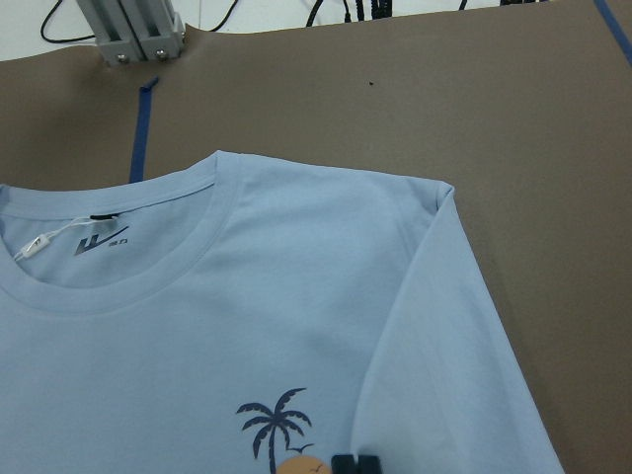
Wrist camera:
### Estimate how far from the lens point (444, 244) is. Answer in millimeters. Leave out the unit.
281

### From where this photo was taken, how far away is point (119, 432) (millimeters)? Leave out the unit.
255

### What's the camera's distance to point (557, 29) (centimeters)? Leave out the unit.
39.5

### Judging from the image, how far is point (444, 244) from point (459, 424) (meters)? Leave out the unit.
0.103

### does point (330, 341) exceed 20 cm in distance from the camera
yes

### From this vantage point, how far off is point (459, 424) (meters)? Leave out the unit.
0.231

